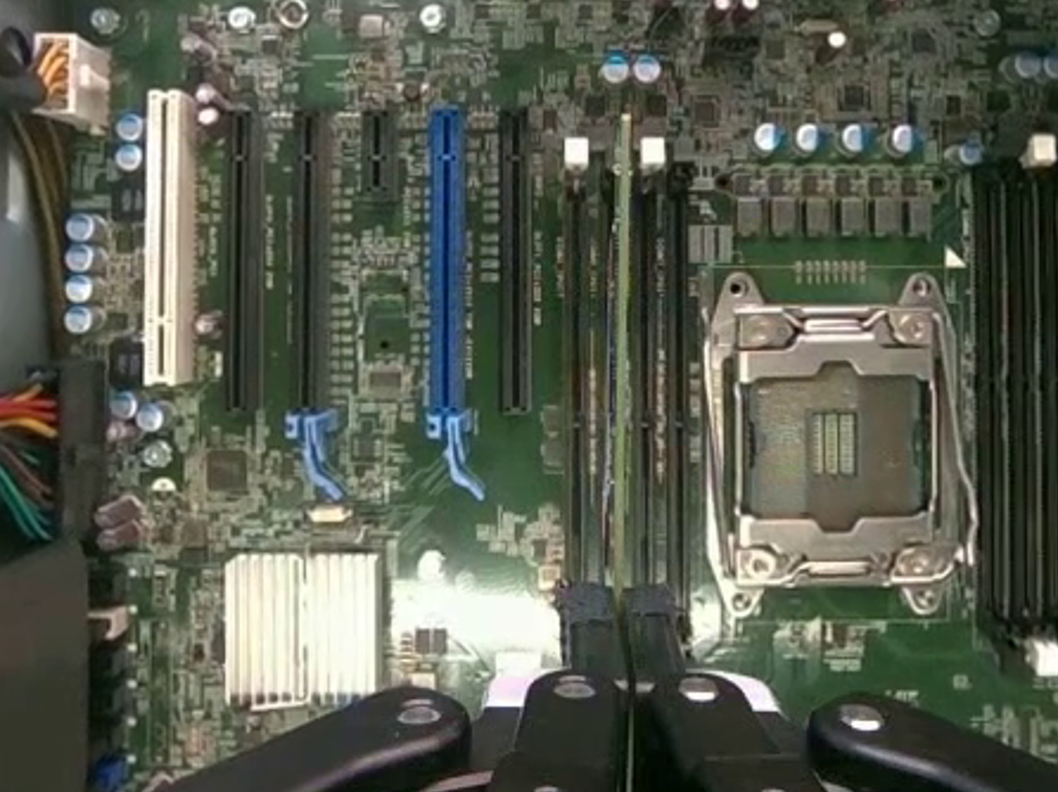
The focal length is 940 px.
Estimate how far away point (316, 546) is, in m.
0.280
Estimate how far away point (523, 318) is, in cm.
28.2
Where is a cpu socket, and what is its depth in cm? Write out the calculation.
Position in the image: (838, 468)
Edge pixels: (839, 307), (839, 584)
Span in the image = 584 - 307 = 277 px
Real span ≈ 8.3 cm
Distance from the camera = focal length * real span / span in the image = 940 * 8.3 / 277 = 28.2 cm
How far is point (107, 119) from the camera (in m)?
0.283
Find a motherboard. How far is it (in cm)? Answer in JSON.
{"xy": [494, 292], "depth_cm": 28.3}
